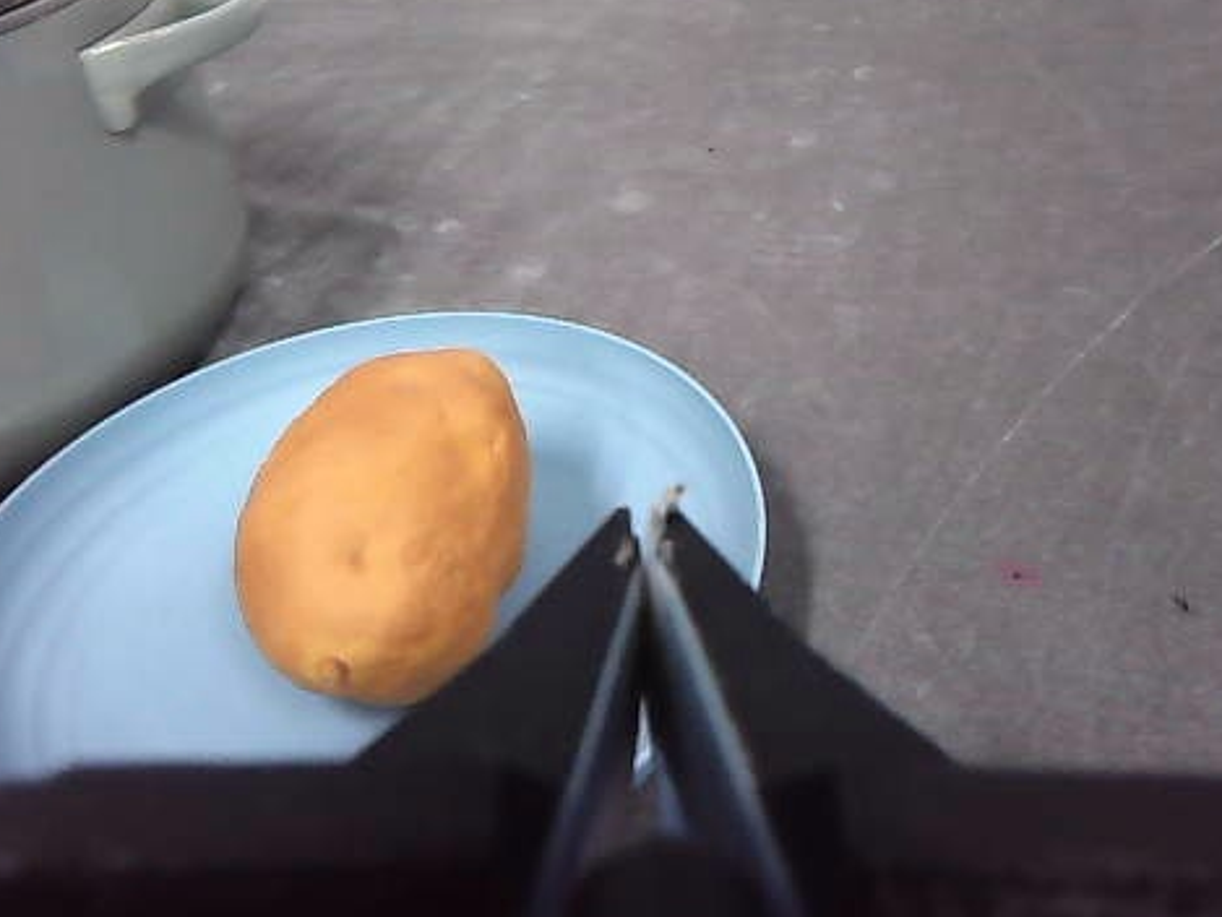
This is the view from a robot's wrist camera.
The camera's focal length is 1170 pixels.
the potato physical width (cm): 6.4
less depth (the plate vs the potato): potato
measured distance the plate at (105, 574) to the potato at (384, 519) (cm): 10.9
